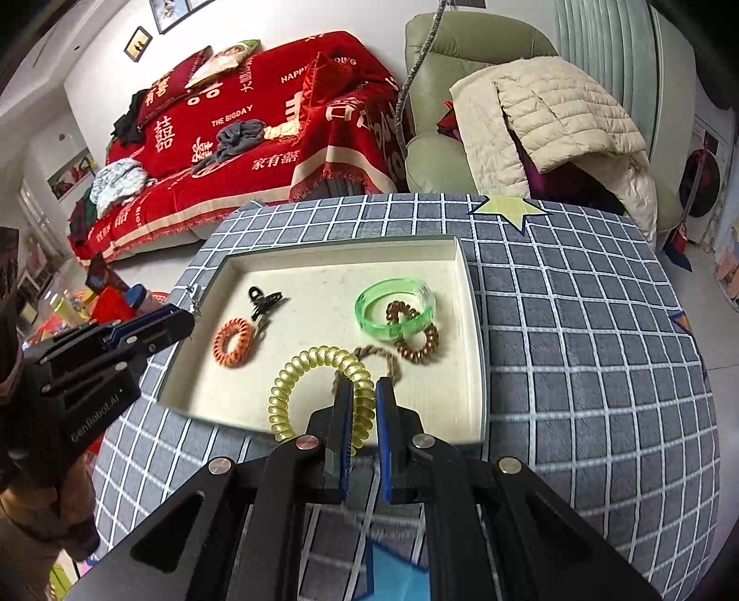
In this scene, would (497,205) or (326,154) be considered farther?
(326,154)

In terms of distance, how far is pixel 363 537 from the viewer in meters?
0.159

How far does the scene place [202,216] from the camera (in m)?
1.108

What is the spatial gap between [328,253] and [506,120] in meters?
0.537

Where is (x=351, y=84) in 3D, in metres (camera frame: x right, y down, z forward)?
(-0.044, -1.023, 0.952)

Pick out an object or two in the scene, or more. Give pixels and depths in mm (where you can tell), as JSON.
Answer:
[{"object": "cream tray", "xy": [324, 278], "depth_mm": 322}, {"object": "yellow spiral hair tie", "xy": [282, 393]}, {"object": "green bangle", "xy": [370, 319]}, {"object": "orange spiral tie", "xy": [222, 347]}, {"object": "brown spiral tie", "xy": [416, 354]}]

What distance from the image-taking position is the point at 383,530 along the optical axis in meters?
0.161

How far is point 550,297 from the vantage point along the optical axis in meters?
0.253

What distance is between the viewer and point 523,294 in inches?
10.27

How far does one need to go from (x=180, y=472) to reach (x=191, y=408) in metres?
0.070

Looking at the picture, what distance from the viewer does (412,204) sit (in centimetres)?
38.9

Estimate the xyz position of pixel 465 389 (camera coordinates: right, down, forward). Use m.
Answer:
(0.084, 0.060, 0.215)

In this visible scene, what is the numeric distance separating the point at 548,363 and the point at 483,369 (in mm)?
82

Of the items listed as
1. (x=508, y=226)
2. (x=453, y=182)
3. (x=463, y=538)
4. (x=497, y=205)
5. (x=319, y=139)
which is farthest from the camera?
(x=319, y=139)

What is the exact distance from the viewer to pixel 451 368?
0.752 ft

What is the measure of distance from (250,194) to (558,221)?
1.045 m

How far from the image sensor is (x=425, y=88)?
2.681 feet

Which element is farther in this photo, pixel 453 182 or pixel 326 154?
pixel 326 154
